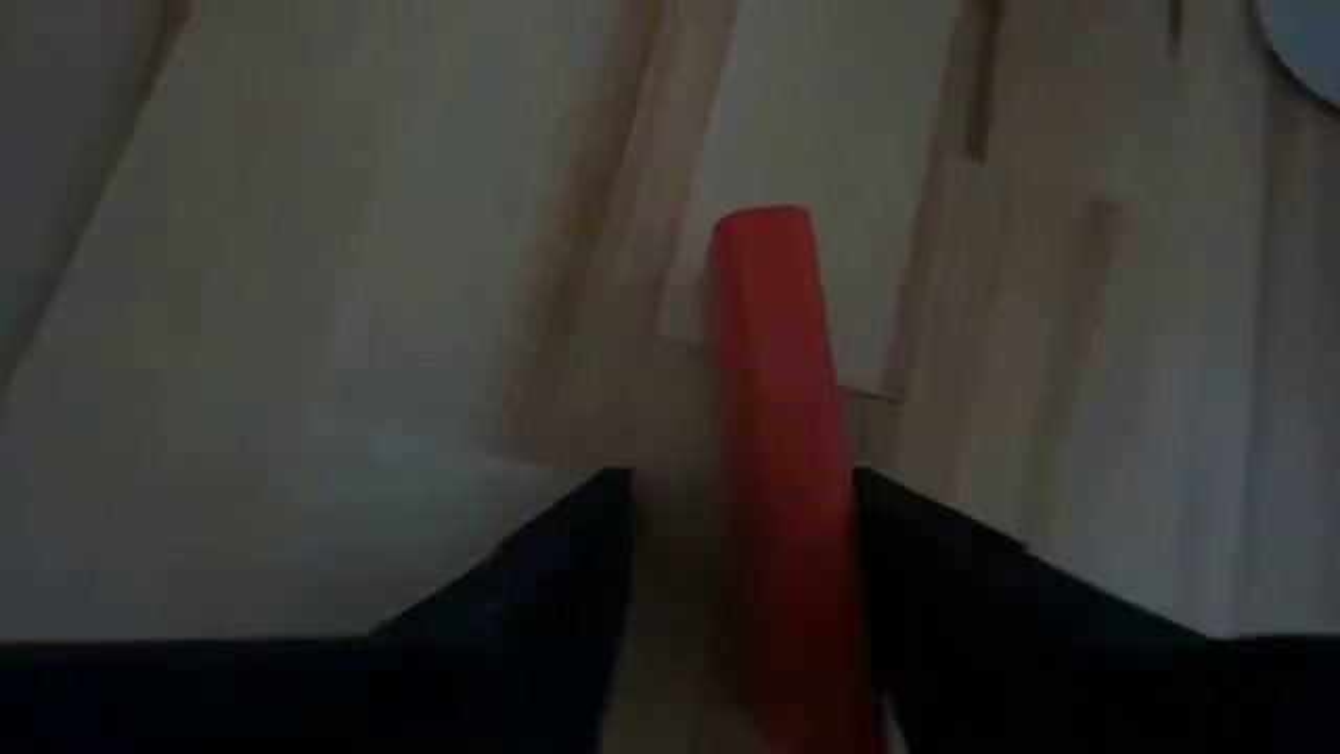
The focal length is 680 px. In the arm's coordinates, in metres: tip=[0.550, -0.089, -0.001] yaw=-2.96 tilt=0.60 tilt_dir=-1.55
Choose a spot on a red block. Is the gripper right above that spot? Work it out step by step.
Red block: pixel (779, 422)
Going straight down, the gripper lands at: (742, 495)
Gap right in the picture ≈ 0.000 m
Gap up in the picture ≈ 0.008 m
Picture right, in the arm's axes = (cos(yaw), sin(yaw)) = (cos(-2.96), sin(-2.96)) = (-0.984, -0.181)
Picture up, in the arm's axes = (-sin(yaw), cos(yaw)) = (0.181, -0.984)
Move = gap right · picture right + gap up · picture up = 0.000 · (-0.984, -0.181) + 0.008 · (0.181, -0.984) = (0.001, -0.008) m
Goal = tip + move = (0.550, -0.089) + (0.001, -0.008) = (0.551, -0.097) m
Length of the move = √(0.001² + (-0.008)²) = 0.008 m
Lined up (within 0.02 m)? 0.008 < 0.02, so yes
